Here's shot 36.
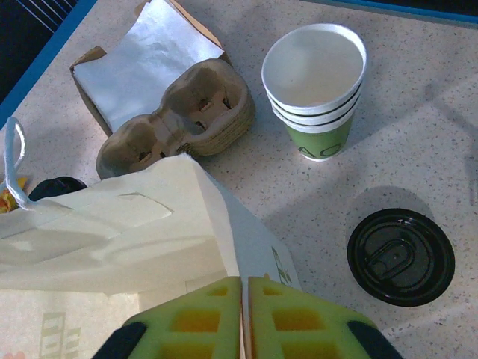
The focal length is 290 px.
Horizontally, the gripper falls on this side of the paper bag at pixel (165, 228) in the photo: right
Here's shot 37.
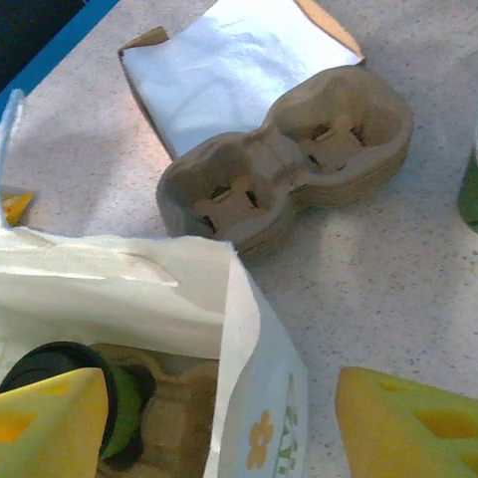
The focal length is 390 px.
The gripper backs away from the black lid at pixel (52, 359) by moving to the right.
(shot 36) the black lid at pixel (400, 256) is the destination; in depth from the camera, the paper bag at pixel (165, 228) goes farther
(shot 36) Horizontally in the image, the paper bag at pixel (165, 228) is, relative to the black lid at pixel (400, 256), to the left.
